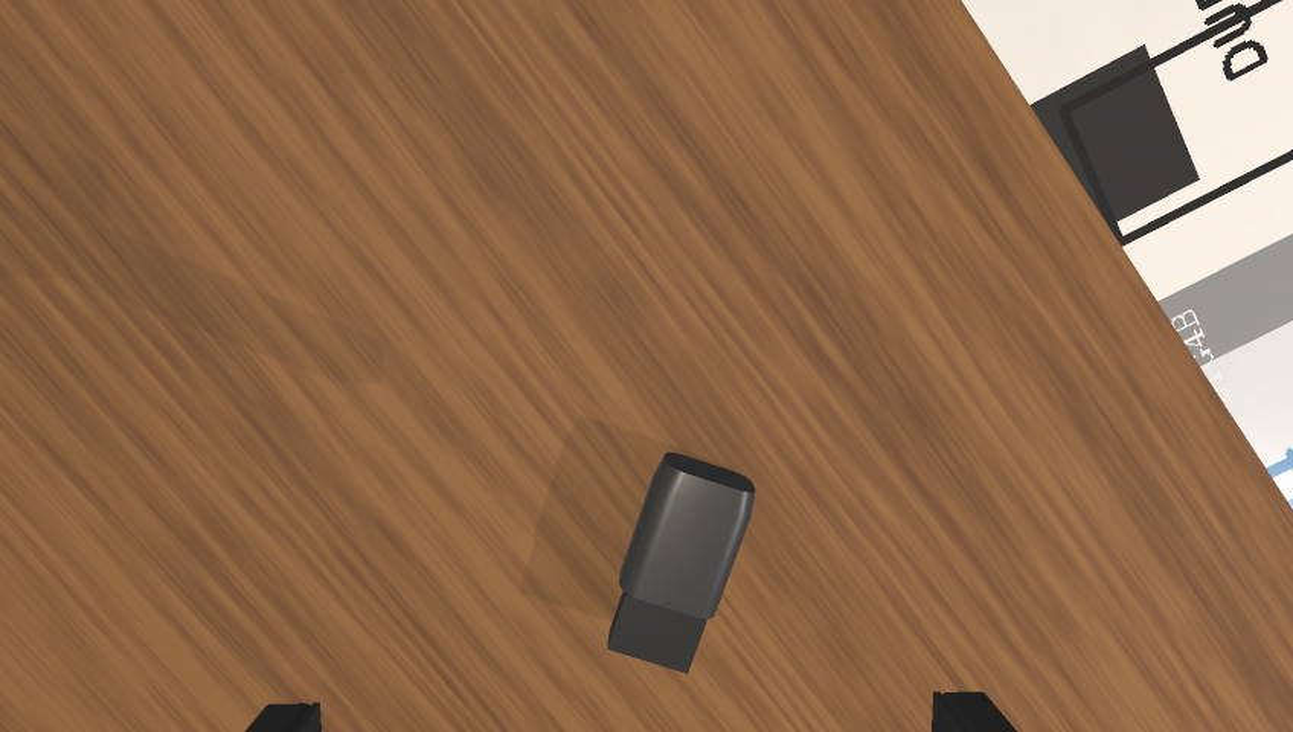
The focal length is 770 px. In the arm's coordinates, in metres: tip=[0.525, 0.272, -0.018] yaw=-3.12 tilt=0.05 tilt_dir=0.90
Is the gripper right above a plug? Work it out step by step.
Plug: pixel (679, 560)
Going straight down, the gripper lands at: (636, 567)
Gap right in the image ≈ 0.010 m
Gap up in the image ≈ 0.003 m
Image right, in the arm's axes = (cos(yaw), sin(yaw)) = (cos(-3.12), sin(-3.12)) = (-1.000, -0.022)
Image up, in the arm's axes = (-sin(yaw), cos(yaw)) = (0.022, -1.000)
Move = gap right · image right + gap up · image up = 0.010 · (-1.000, -0.022) + 0.003 · (0.022, -1.000) = (-0.010, -0.003) m
Goal = tip + move = (0.525, 0.272) + (-0.010, -0.003) = (0.515, 0.269) m
Distance to move = √((-0.010)² + (-0.003)²) = 0.010 m
Lined up (within 0.02 m)? 0.010 < 0.02, so yes
